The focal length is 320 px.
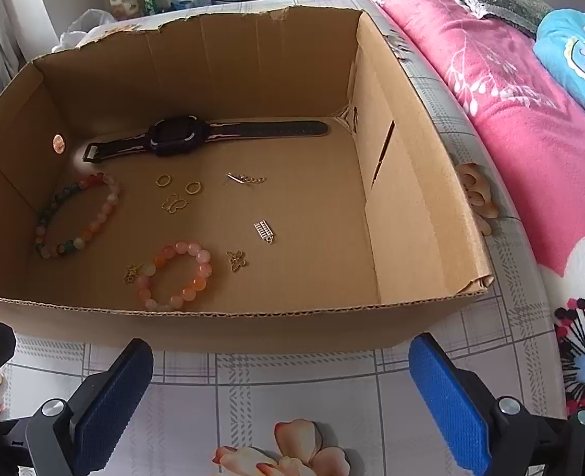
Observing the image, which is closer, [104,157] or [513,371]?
[513,371]

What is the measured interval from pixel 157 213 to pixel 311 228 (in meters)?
0.120

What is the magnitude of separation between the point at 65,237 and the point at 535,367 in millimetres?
375

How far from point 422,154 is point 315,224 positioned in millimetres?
110

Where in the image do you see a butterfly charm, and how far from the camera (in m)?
(175, 203), 0.240 m

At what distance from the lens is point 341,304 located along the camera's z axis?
0.668ft

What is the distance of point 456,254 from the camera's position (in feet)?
0.358

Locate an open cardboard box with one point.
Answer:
(230, 330)

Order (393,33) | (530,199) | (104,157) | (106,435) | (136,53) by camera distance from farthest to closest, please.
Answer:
1. (393,33)
2. (104,157)
3. (530,199)
4. (136,53)
5. (106,435)

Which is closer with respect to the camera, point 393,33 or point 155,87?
point 155,87

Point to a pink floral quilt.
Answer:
[543,127]

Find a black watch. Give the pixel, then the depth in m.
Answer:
[178, 135], 0.258 m

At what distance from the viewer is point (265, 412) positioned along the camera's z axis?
0.562 ft

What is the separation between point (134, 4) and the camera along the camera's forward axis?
1341 mm

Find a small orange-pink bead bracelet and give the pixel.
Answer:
[175, 275]

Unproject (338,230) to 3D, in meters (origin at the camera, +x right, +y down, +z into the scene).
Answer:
(0.033, -0.005, 0.231)

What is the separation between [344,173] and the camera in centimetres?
25.8

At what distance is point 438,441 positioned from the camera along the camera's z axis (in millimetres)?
155

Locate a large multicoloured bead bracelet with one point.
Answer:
(76, 215)

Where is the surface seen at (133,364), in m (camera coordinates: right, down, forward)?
(-0.051, 0.040, 0.088)

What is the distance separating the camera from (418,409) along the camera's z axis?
0.168 metres

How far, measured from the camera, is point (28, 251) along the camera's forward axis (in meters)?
0.211

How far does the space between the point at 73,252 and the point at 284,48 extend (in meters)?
0.237
